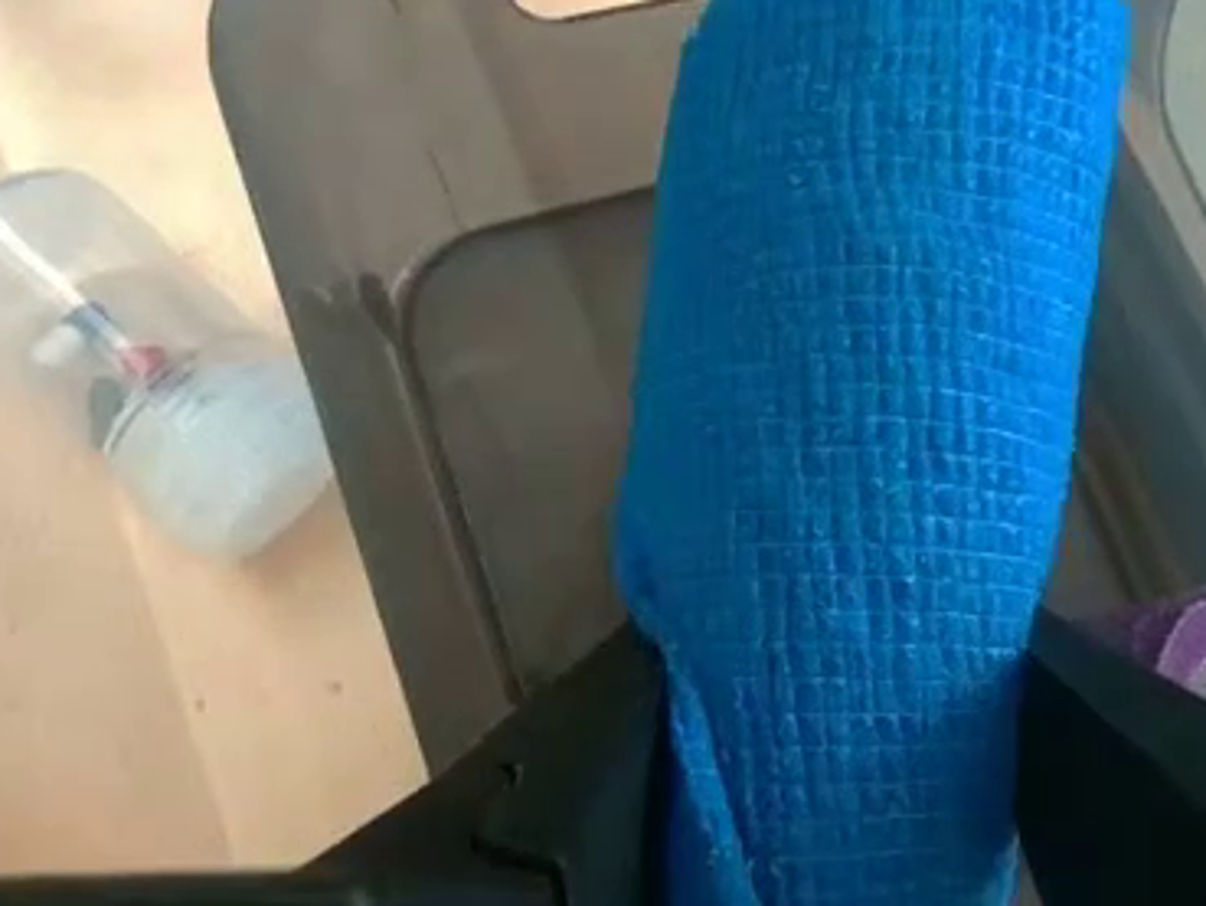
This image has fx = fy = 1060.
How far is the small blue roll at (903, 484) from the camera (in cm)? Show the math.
True size ≈ 4.0 cm
Edge pixels: (631, 447), (1062, 506)
Apparent size = √((1062 − 631)² + (506 − 447)²) = 435 px
Distance = focal length × true size ÷ apparent size = 1060 × 4.0 ÷ 435 = 9.7 cm
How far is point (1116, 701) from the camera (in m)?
0.082
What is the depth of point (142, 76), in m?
0.201
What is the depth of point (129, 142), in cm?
19.7
